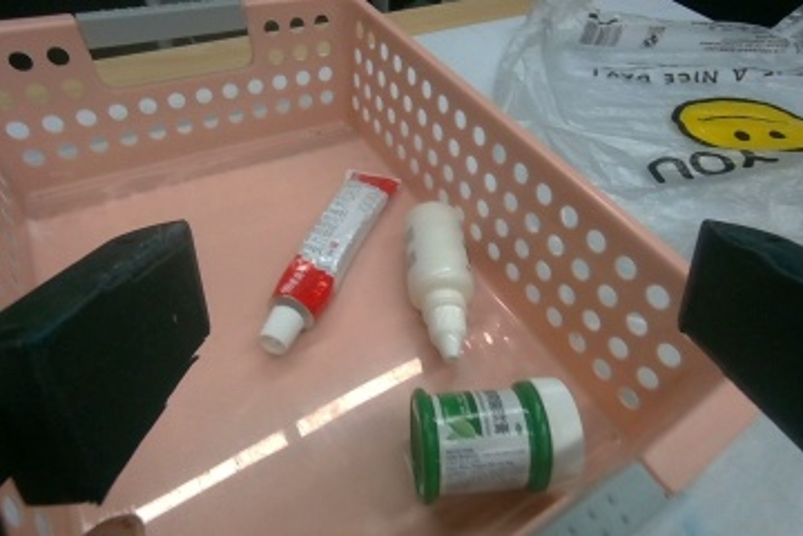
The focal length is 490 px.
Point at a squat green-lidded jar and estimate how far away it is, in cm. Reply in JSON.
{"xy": [494, 438], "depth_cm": 16.0}
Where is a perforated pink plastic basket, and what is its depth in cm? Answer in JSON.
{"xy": [572, 235], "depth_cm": 19.3}
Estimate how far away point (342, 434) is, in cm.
19.2
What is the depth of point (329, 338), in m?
0.221
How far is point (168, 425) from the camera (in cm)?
18.7
